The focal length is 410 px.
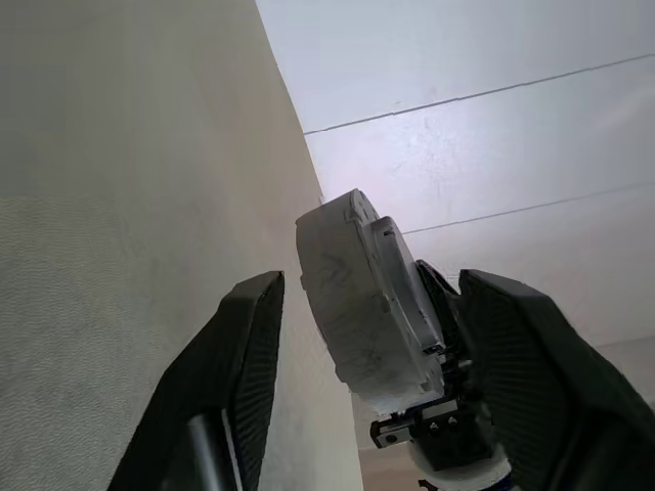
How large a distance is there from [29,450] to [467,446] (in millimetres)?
181

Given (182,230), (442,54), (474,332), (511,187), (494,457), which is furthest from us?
(511,187)

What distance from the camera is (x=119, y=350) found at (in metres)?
0.18

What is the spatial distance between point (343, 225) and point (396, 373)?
0.143 feet

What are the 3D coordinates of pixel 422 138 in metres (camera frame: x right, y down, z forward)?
(0.192, -0.225, 0.815)

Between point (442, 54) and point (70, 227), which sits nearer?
point (70, 227)

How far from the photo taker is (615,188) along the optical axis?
90.7cm

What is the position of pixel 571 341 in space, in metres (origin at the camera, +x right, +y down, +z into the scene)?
(0.043, 0.016, 0.070)

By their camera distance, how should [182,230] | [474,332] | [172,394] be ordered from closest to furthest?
[172,394], [474,332], [182,230]

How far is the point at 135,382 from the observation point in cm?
18.2

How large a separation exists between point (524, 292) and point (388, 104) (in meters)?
0.74

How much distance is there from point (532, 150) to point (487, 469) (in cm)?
80.8

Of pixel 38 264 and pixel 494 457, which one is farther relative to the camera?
pixel 494 457

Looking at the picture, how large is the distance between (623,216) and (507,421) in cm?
110.7

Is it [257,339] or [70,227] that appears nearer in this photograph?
[257,339]

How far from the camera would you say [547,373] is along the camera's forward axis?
0.07 m

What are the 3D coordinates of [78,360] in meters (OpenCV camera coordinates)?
(-0.096, 0.043, 0.154)

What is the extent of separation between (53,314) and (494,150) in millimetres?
861

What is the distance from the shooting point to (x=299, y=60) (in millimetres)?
697

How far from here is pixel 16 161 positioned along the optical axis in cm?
14.6

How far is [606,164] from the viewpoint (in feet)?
2.86

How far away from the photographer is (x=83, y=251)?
6.70 inches

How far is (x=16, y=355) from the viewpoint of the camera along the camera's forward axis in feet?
0.43
